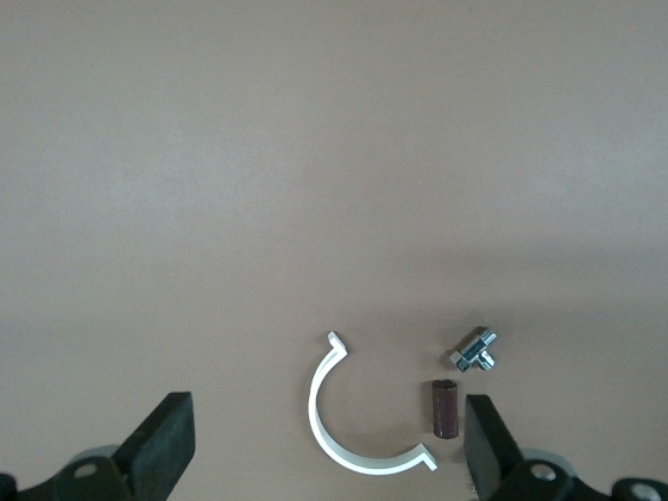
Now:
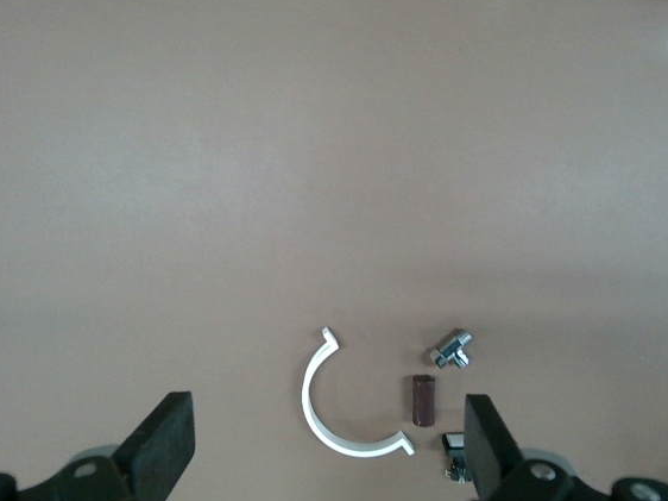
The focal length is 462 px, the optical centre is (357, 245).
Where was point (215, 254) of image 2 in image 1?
[204, 254]
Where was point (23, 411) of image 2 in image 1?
out of view
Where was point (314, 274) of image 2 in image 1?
[316, 272]
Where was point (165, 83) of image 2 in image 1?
[138, 64]
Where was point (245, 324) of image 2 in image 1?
[241, 331]
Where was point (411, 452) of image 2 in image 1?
[434, 467]
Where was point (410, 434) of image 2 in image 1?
[432, 447]
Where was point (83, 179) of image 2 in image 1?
[52, 176]
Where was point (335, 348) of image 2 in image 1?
[343, 354]
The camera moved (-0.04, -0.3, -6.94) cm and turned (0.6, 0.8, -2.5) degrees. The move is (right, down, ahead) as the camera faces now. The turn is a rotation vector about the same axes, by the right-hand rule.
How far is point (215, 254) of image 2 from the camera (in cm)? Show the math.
In image 1: (204, 254)
Lens distortion: small
With the camera's turn undone = (204, 254) rotated by (-0.6, -0.8, 2.5) degrees = (196, 252)
Parallax in x = 196 - 215 = -19 px
Pixels from centre = 196 - 357 = -161 px
Depth = (focal length * move right - pixels from centre * move ahead) / parallax = (462 * (-0.04) - (-161) * (-6.94)) / (-19) = (-18.48 - 1117.34) / (-19) = -1135.82 / (-19) = 59.8 cm
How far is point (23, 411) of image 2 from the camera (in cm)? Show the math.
In image 1: out of view, so can't triangulate
Estimated depth ~ 59.9 cm
